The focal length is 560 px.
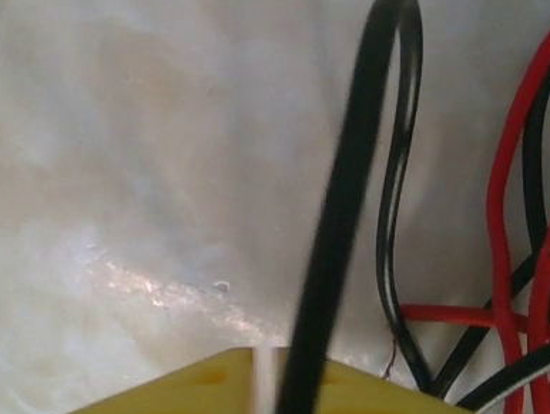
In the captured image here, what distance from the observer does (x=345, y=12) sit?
110mm

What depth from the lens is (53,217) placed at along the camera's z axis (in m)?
0.134

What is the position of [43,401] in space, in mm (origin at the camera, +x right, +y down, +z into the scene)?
(-59, 50, 146)

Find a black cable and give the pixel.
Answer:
[356, 159]

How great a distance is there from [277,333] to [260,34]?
6.5cm

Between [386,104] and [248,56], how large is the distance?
0.099 ft

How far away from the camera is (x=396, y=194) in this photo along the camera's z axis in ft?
0.371

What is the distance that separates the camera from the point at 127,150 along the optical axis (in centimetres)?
12.6

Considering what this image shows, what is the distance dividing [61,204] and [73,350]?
0.037 meters

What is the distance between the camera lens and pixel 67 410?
0.475 ft

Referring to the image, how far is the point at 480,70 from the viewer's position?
10.6cm

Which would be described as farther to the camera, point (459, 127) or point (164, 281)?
point (164, 281)

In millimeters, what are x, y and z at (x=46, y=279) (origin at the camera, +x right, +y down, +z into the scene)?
(-56, 18, 138)

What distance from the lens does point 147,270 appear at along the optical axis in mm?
131

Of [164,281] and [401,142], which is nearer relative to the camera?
[401,142]

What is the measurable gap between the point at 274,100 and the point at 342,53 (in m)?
0.017

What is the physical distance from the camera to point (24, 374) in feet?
0.477
